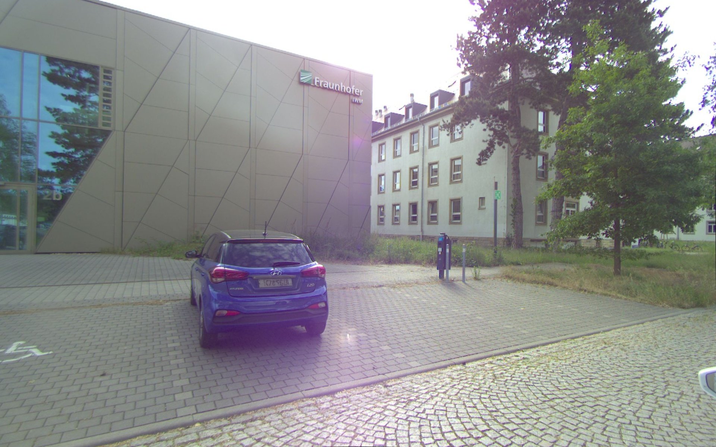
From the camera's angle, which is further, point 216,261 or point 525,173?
point 525,173

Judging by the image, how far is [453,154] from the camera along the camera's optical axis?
1258 inches

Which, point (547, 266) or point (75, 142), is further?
point (75, 142)

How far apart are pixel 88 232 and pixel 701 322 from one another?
62.3ft

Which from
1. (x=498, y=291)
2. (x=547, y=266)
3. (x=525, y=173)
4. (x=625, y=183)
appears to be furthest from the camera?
(x=525, y=173)

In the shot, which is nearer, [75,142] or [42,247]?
[42,247]

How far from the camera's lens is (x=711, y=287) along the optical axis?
9.29 meters

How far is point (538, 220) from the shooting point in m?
29.4

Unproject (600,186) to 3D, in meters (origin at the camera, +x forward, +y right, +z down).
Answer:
(12.65, 8.28, -1.31)

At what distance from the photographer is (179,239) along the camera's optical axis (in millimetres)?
16473

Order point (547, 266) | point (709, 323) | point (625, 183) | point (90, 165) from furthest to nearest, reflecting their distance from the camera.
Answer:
1. point (90, 165)
2. point (547, 266)
3. point (625, 183)
4. point (709, 323)

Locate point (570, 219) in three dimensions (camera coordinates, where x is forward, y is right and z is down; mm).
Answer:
(11896, 6799, -209)

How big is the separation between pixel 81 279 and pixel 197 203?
27.4ft

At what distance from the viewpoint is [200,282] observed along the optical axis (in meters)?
4.59

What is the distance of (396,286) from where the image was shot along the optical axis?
946cm

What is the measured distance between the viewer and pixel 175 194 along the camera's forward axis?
16351 mm

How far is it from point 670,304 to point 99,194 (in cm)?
1910

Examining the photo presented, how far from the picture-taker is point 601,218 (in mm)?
11047

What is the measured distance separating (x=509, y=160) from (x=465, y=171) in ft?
23.7

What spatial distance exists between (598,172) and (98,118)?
62.4ft

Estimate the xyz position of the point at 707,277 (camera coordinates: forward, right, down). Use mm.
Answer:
(10399, 9829, 1395)

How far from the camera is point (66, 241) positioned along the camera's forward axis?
568 inches

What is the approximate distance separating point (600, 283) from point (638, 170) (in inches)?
153
